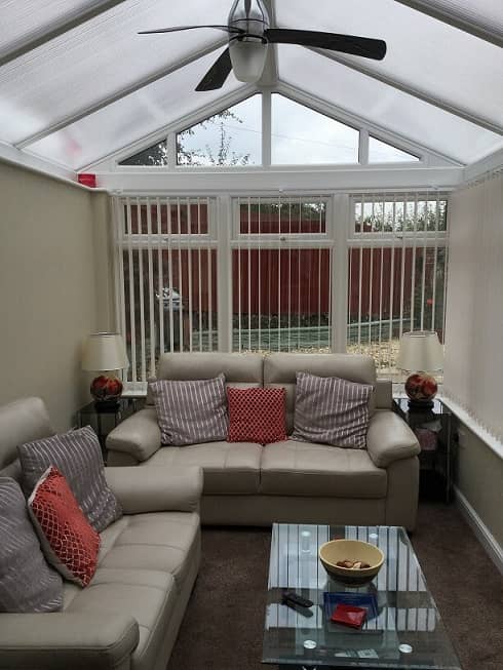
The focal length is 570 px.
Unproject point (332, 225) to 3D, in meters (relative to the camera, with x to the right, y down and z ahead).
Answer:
(0.67, -0.92, 4.74)

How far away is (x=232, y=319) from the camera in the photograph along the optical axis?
4.90 meters

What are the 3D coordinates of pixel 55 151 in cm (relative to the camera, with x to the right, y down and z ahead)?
(-142, -134, 412)

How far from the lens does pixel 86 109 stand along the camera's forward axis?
3.64m

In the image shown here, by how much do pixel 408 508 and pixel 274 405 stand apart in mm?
1132

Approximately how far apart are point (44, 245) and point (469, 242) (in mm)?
2982

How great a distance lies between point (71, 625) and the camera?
67.7 inches

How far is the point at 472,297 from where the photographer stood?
397 centimetres

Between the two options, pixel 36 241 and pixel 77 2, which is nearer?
pixel 77 2

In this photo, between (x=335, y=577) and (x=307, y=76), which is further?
(x=307, y=76)

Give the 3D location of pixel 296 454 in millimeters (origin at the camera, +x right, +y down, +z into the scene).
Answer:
(295, 786, 3742)

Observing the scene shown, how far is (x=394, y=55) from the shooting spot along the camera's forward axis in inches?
128

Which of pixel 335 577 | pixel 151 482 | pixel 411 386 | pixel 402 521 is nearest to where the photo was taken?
pixel 335 577

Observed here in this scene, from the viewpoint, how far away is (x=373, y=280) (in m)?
4.75

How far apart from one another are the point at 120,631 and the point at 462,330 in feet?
10.8

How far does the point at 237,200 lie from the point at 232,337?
3.82 feet

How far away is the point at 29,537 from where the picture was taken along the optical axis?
2.08 metres

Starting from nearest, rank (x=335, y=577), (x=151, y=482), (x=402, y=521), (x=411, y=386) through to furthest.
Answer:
(x=335, y=577), (x=151, y=482), (x=402, y=521), (x=411, y=386)

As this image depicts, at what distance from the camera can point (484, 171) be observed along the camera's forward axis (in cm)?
393

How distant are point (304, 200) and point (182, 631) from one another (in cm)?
336

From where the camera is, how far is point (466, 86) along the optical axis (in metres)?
3.16

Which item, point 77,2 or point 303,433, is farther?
point 303,433

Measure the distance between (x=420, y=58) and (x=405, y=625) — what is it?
2841 millimetres
